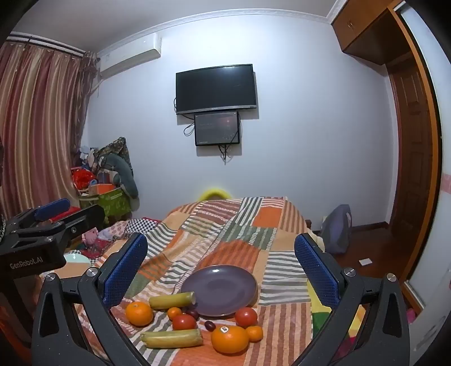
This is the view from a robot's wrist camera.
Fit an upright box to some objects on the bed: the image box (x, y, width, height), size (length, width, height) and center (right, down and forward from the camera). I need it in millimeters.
- orange fruit: [125, 302, 28, 25], [63, 43, 44], [-182, 289, 259] mm

